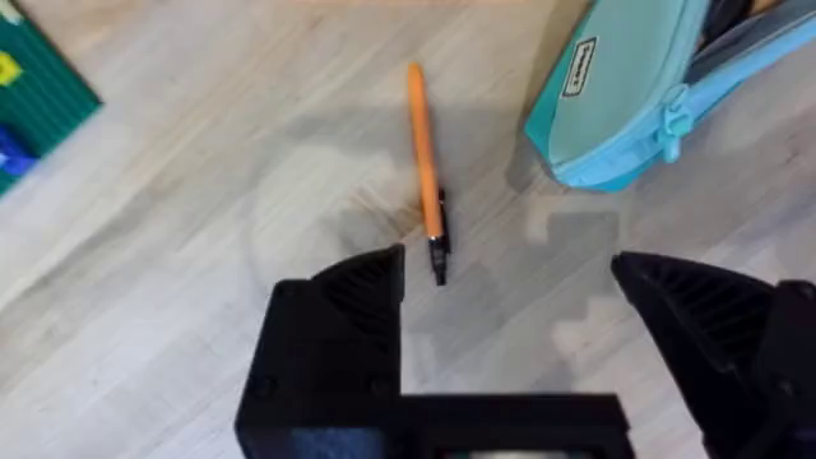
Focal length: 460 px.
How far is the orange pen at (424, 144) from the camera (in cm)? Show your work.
True size ~ 15.4 cm
Endpoints: (413, 61), (443, 285)
Apparent size = sqrt((443 - 413)**2 + (285 - 61)**2) = 226 px
Depth = focal length * true size / apparent size = 460 * 15.4 / 226 = 31.3 cm
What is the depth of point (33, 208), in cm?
33.2
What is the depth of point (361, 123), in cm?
32.3
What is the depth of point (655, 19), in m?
0.225
